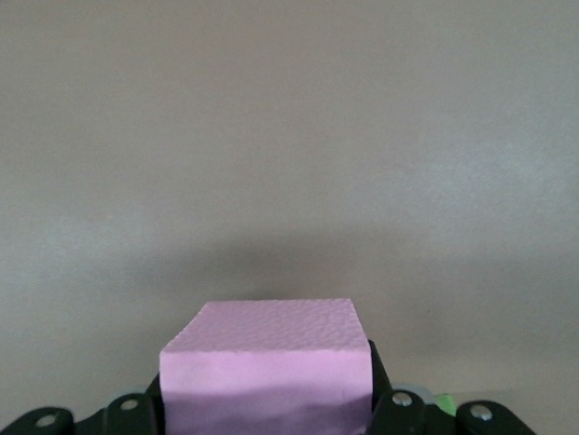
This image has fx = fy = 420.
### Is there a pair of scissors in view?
No, there are no scissors in view.

### distance from the pink block at column 267, row 380 to point column 327, row 261?
7 inches

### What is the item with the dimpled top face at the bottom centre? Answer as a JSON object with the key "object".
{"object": "pink block"}

### distance camera point column 45, row 253
13 inches

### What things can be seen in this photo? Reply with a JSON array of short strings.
["pink block", "black gripper fingers with screws", "small bright green item", "plain greyish surface"]

### In this photo, does point column 400, row 232 lie less than 20 inches from the point the shot was taken from?
Yes

